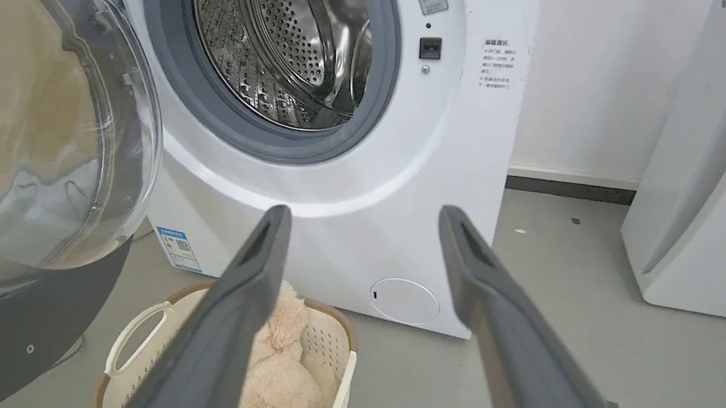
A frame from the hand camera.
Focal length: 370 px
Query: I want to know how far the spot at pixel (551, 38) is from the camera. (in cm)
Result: around 76.0 centimeters
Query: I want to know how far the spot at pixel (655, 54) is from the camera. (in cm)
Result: around 72.0 centimeters
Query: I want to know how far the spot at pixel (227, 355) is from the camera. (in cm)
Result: around 6.9 centimeters
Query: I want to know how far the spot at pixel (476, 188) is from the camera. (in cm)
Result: around 44.2 centimeters
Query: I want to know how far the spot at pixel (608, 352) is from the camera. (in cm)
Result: around 62.1 centimeters
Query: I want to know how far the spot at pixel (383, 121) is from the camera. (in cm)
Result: around 45.0 centimeters
